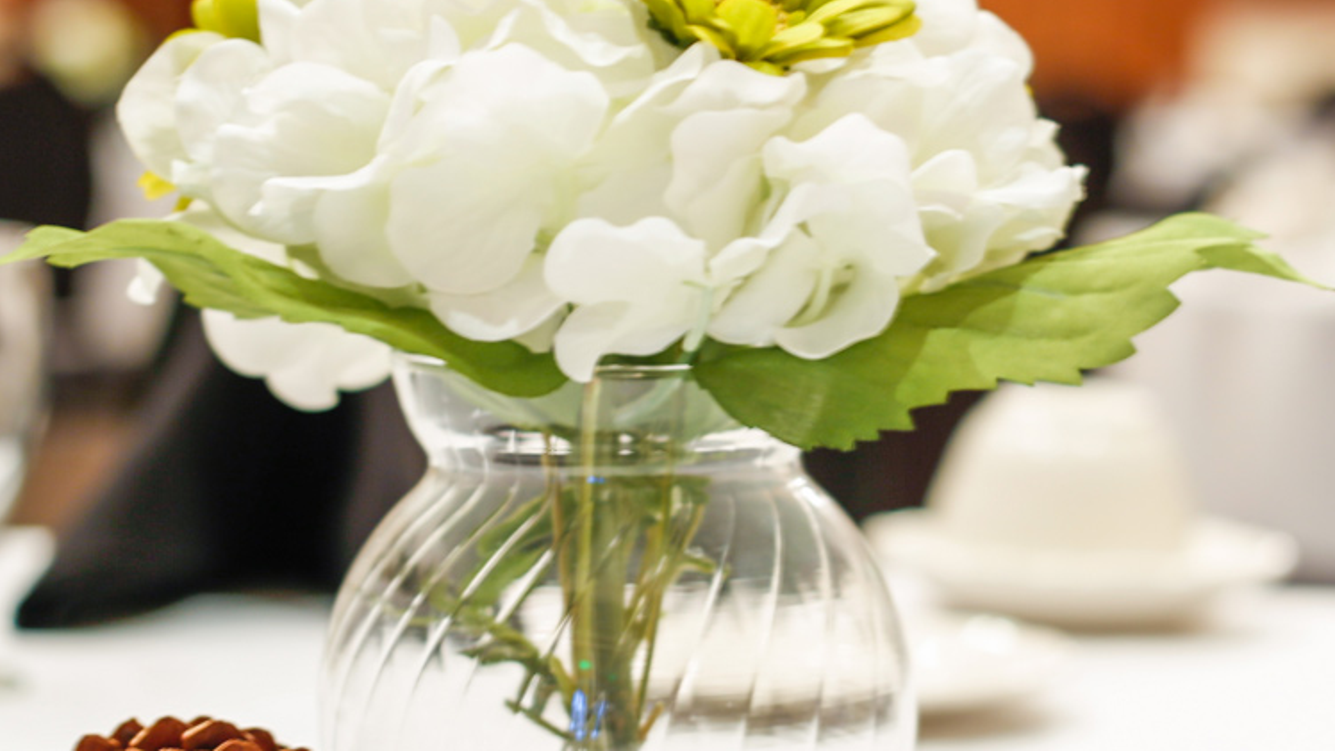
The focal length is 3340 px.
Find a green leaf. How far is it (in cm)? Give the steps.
Position in the image: (986, 338)
Edges: (729, 412), (1269, 250)
Span in pixels = sqrt((1269 - 729)^2 + (412 - 250)^2) = 564 px
True span: about 14.0 cm
Depth = focal length * true span / span in pixels = 3340 * 14.0 / 564 = 82.9 cm
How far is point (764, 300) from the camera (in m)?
0.80
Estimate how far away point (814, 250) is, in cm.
79.8
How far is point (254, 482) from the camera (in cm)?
124.0
